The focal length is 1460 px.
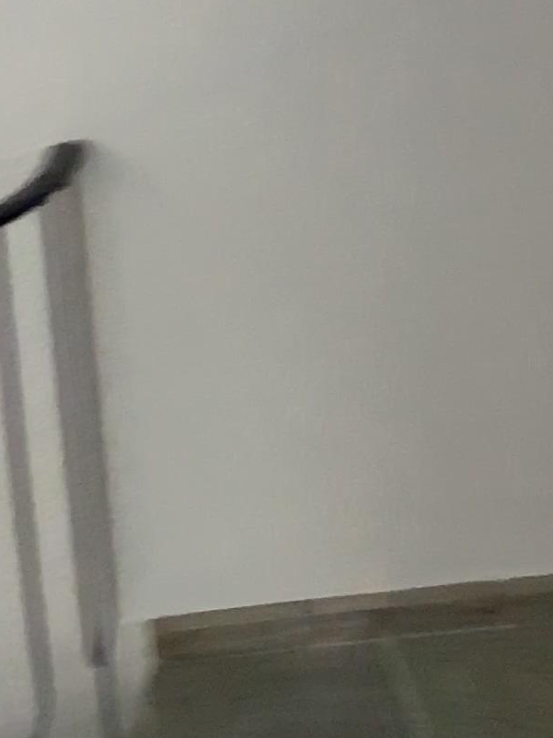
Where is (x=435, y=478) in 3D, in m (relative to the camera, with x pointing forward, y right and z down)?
(2.50, 0.26, 0.18)

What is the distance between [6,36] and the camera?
6.74 feet

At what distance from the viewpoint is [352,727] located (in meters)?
2.35

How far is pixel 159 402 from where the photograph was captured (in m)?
2.35

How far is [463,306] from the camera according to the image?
2.36 m

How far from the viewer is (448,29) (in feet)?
7.11

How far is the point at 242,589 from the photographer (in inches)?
100

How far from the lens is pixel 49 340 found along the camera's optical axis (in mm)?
2275

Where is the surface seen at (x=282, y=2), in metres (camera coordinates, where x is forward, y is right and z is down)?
(2.10, 0.01, -0.53)

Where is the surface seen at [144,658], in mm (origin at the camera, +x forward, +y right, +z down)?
(2527, -223, 483)

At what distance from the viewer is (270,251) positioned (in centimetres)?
226

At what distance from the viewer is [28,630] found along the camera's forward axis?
2479mm
